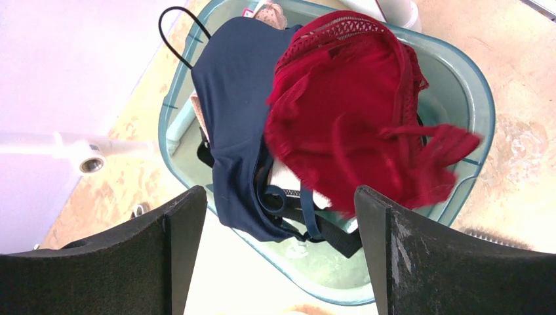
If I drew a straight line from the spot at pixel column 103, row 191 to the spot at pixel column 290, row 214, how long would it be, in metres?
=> 0.541 metres.
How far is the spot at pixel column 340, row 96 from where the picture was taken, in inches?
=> 8.6 inches.
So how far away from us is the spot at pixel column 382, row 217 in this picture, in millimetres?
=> 110 millimetres.
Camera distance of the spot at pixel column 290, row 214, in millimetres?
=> 273 millimetres.
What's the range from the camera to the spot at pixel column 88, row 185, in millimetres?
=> 666 millimetres.
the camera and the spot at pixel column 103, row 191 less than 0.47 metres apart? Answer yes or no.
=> No.
